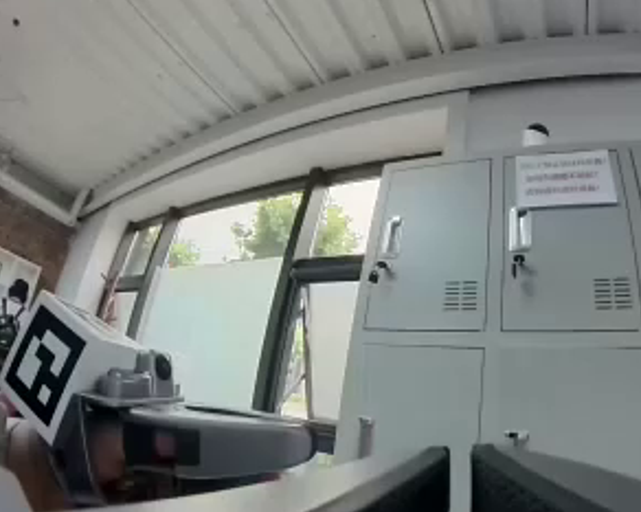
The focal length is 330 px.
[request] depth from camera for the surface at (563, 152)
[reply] Close to 23.2 inches.
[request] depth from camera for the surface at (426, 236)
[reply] Close to 27.9 inches.
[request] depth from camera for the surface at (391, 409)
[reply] Close to 23.2 inches.
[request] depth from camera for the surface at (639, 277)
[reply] Close to 15.6 inches.
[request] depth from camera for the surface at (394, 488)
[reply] Close to 2.6 inches.
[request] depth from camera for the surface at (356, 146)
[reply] Close to 78.1 inches.
